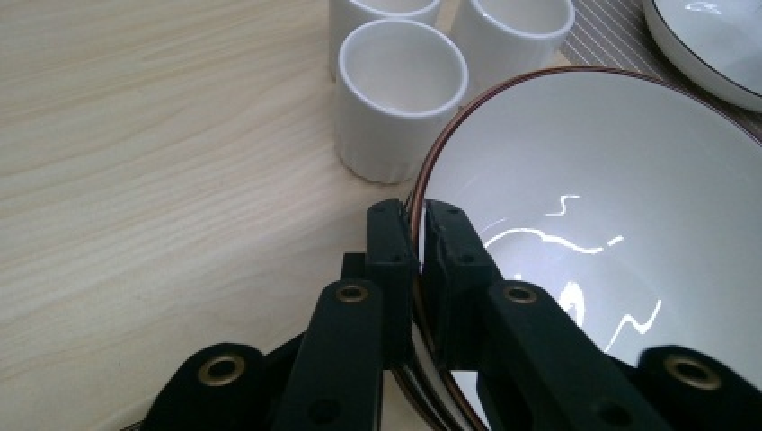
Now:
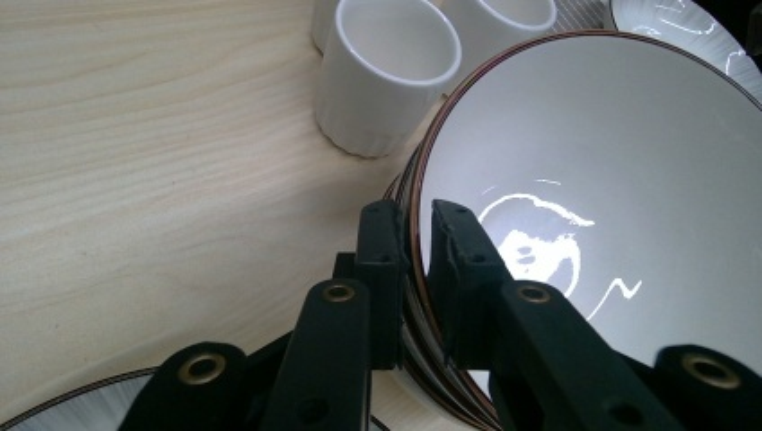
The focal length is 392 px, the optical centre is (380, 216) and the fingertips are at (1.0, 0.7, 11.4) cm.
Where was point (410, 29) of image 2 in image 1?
[416, 60]
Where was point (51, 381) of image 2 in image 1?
[116, 413]
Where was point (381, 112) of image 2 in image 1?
[392, 143]
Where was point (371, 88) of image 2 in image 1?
[377, 124]
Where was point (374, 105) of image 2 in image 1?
[384, 138]
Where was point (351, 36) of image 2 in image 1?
[354, 78]
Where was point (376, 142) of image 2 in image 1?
[394, 170]
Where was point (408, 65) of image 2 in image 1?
[413, 97]
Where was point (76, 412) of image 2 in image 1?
out of view
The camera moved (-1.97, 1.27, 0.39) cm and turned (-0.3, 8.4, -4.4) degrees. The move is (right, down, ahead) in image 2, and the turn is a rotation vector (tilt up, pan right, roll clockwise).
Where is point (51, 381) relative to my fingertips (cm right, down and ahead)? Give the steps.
Match in image 1: (116, 413)
Lens distortion: small
With the camera's turn undone = (116, 413) rotated by (0.3, -8.4, 4.4) degrees = (6, 409)
Shift in x = 6 - 51 = -45 px
Pixels from centre = 6 - 380 = -374 px
Depth = (focal length · move right - pixels from centre · move ahead) / shift = (392 · (-1.97) - (-374) · 0.39) / (-45) = (-772.24 - (-145.86)) / (-45) = -626.38 / (-45) = 13.9 cm
Right of the camera = (x - centre x) · depth / focal length = (51 - 380) · 13.9 / 392 = -11.7 cm
Down from the camera = (y - centre y) · depth / focal length = (381 - 216) · 13.9 / 392 = 5.9 cm
From the fingertips = (right, down, depth) - fingertips = (-11.7, 5.9, 13.9) - (1.0, 0.7, 11.4) = (-12.7, 5.2, 2.5) cm
Between the fingers? no
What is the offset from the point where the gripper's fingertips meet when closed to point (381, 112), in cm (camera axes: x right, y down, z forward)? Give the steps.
Match in image 1: (392, 143)
Lens distortion: small
With the camera's turn undone = (392, 143) rotated by (0.3, -8.4, 4.4) degrees = (340, 139)
Shift in x = 340 - 381 = -41 px
Pixels from centre = 340 - 380 = -40 px
Depth = (focal length · move right - pixels from centre · move ahead) / shift = (392 · (-1.97) - (-40) · 0.39) / (-41) = (-772.24 - (-15.6)) / (-41) = -756.64 / (-41) = 18.5 cm
Right of the camera = (x - centre x) · depth / focal length = (381 - 380) · 18.5 / 392 = 0.0 cm
Down from the camera = (y - centre y) · depth / focal length = (112 - 216) · 18.5 / 392 = -4.9 cm
From the fingertips = (right, down, depth) - fingertips = (0.0, -4.9, 18.5) - (1.0, 0.7, 11.4) = (-1.0, -5.6, 7.1) cm
Between the fingers? no
